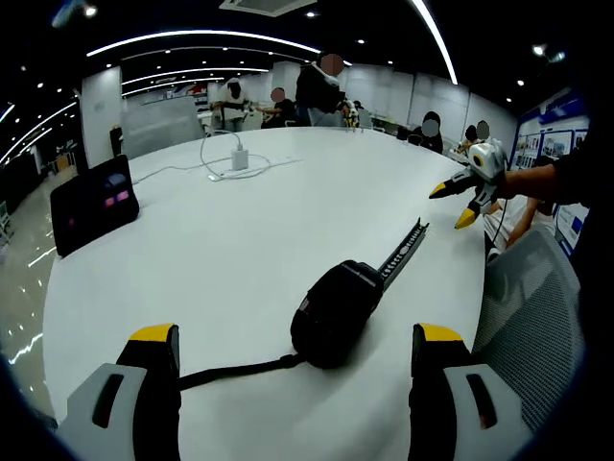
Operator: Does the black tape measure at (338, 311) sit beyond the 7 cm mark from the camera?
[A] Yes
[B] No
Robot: [A] Yes
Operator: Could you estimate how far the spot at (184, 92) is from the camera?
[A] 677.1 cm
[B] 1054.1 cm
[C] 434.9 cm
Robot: [C] 434.9 cm
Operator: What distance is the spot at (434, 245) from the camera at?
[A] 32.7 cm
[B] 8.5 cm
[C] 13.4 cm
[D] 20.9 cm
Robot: [A] 32.7 cm
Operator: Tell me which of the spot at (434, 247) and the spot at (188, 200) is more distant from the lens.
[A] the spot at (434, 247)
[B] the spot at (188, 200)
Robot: [B] the spot at (188, 200)
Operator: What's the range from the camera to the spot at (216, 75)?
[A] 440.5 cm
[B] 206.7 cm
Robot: [A] 440.5 cm
